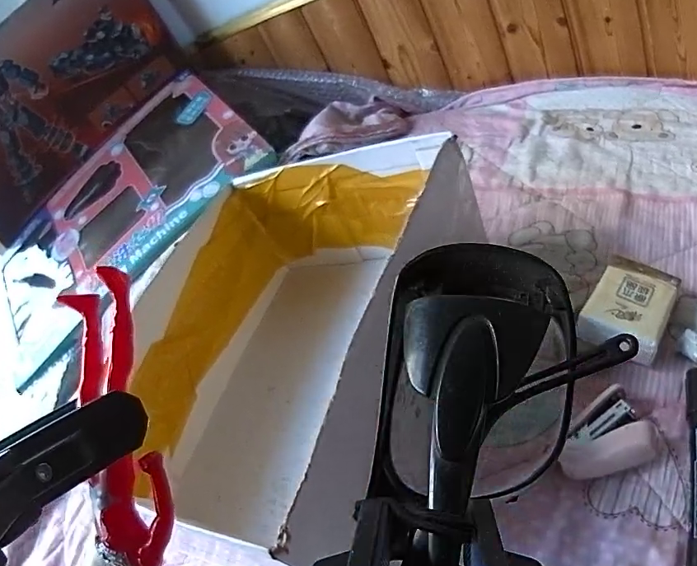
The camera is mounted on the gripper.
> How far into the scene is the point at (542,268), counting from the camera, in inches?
Somewhere near 5.0 inches.
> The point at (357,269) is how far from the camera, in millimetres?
Estimated at 491 millimetres.
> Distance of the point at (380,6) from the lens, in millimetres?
It's about 646 millimetres away.
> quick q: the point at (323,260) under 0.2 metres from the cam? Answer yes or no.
no
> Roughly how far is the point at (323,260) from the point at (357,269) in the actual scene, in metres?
It's about 0.041 metres.
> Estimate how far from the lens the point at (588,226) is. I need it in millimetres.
Depth: 405 millimetres.
